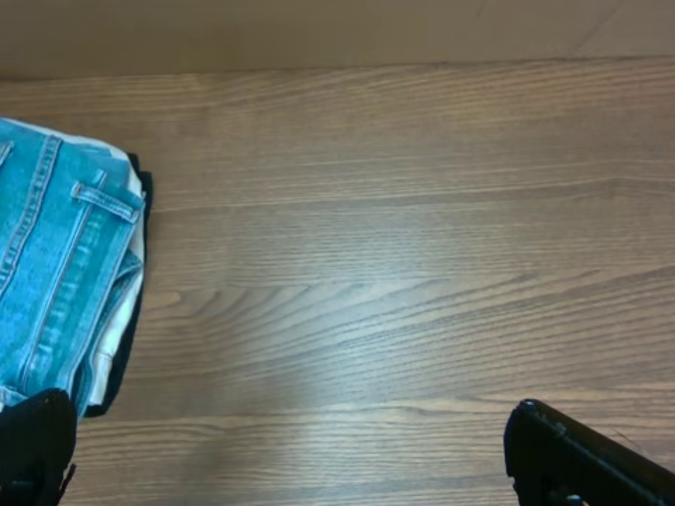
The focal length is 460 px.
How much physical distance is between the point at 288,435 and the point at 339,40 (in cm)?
40.5

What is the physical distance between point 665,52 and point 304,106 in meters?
0.436

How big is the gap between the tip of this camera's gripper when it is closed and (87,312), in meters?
0.288

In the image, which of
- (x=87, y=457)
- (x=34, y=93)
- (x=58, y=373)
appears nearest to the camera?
(x=58, y=373)

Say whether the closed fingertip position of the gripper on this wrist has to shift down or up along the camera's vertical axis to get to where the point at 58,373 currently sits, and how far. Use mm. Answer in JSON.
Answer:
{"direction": "down", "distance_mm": 54}

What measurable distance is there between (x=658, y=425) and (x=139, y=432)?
51.3 cm

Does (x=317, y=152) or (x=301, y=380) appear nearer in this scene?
(x=301, y=380)

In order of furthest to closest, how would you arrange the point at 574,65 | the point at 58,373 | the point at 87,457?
the point at 574,65 → the point at 87,457 → the point at 58,373

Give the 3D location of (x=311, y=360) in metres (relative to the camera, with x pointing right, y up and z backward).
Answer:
(-0.027, -0.107, -0.455)

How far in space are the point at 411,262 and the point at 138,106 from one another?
0.347 metres

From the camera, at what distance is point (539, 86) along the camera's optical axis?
560 mm

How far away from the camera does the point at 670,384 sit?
496 millimetres

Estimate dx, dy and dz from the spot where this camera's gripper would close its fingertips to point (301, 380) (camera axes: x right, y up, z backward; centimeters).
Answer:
(-2.6, -9.2, -35.5)

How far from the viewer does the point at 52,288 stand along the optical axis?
1.039ft

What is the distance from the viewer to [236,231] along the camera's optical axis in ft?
1.558

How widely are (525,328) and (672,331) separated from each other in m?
0.159

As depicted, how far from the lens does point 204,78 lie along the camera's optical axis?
510 millimetres

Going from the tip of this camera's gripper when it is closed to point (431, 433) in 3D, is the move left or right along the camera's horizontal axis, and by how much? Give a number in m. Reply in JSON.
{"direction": "right", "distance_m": 0.100}

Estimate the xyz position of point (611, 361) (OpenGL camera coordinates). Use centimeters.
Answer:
(27.9, -11.2, -49.4)

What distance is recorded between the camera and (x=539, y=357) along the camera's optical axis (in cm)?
48.5

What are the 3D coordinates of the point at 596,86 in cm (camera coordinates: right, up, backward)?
(30.6, 19.8, -57.0)

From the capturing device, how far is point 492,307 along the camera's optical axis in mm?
491

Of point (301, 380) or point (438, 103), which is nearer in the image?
point (301, 380)

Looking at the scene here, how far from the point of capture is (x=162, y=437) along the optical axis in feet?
1.378

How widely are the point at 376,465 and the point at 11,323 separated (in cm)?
33.9

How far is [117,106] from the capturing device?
489 millimetres
